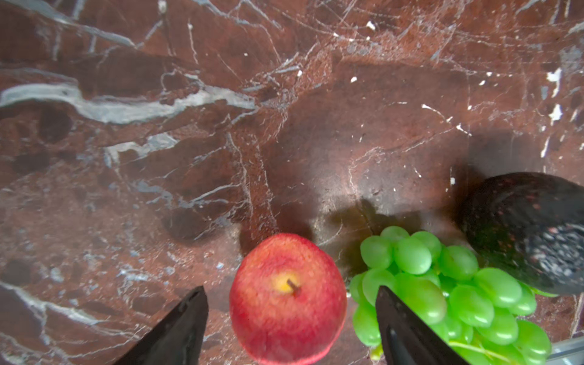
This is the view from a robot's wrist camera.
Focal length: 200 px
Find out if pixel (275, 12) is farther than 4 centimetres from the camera Yep.
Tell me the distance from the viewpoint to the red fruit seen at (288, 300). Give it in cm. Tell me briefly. I'd say 9 centimetres.
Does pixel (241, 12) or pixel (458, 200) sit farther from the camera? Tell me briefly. Pixel (458, 200) is deeper.
